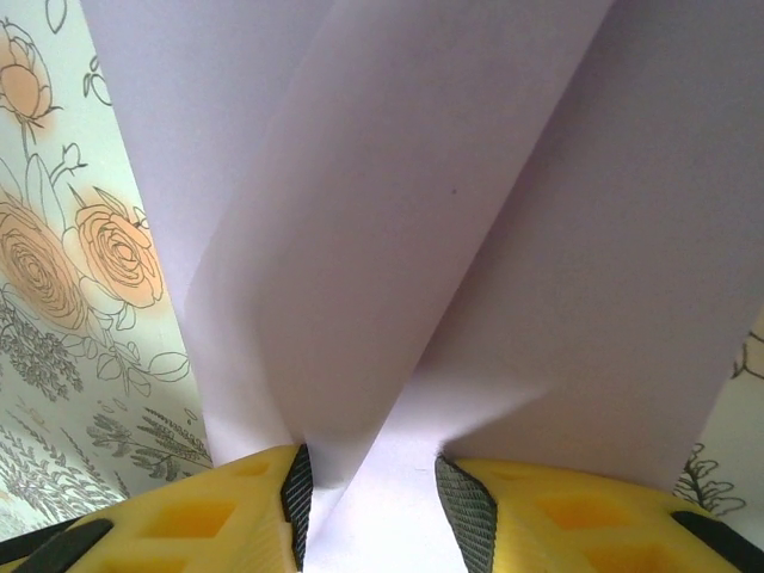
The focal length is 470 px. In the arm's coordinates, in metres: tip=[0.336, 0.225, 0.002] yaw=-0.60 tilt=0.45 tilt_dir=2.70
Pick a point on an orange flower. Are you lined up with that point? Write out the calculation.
Orange flower: at (25, 82)
Going straight down, the gripper lands at: (391, 463)
Gap right in the image ≈ -0.080 m
Gap up in the image ≈ 0.069 m
Image right, in the arm's axes = (cos(yaw), sin(yaw)) = (cos(-0.60), sin(-0.60)) = (0.825, -0.565)
Image up, in the arm's axes = (-sin(yaw), cos(yaw)) = (0.565, 0.825)
Move = gap right * image right + gap up * image up = -0.080 * (0.825, -0.565) + 0.069 * (0.565, 0.825) = (-0.027, 0.102) m
New position = tip + move = (0.336, 0.225) + (-0.027, 0.102) = (0.309, 0.327) m
Distance to move = sqrt((-0.027)^2 + 0.102^2) = 0.106 m
Lined up (within 0.02 m)? 0.106 >= 0.02, so no
